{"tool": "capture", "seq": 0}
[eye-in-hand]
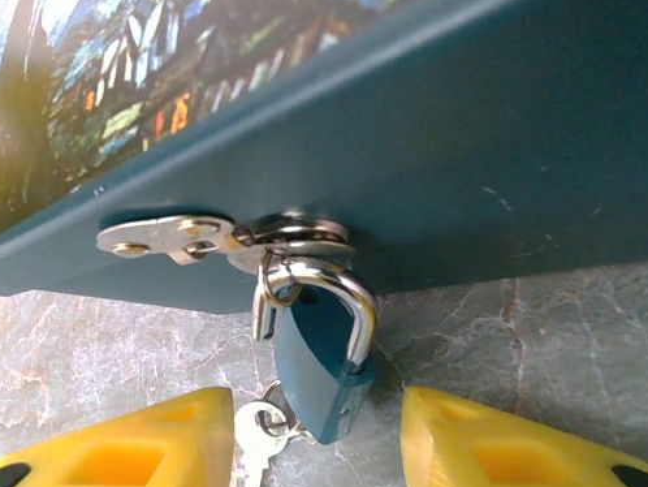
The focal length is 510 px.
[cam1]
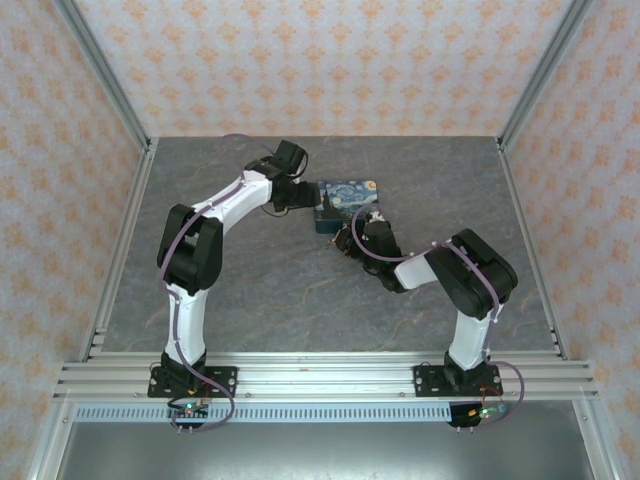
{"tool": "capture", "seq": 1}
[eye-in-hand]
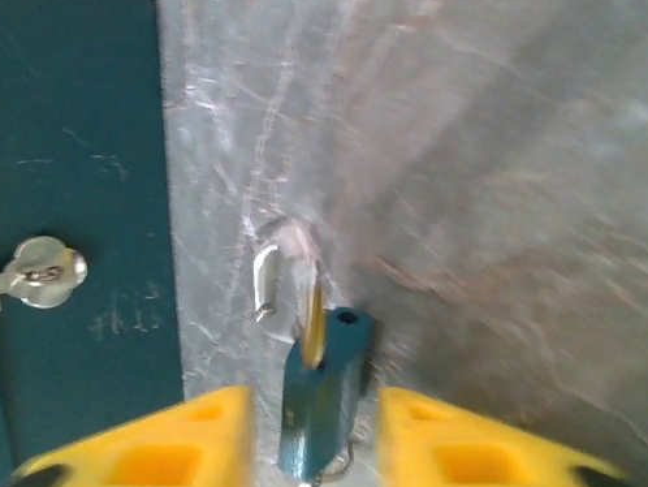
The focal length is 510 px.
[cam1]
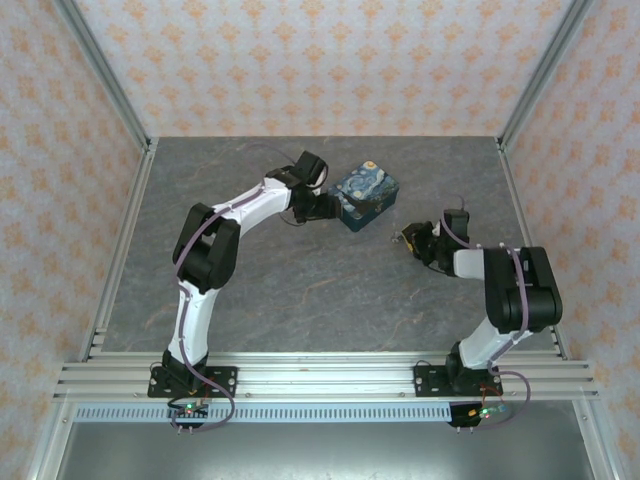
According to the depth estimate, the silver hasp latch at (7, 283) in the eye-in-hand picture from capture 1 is 14 cm from the camera.
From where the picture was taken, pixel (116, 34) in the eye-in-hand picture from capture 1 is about 15 cm away.
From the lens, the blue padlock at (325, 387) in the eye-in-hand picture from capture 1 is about 10 cm away.
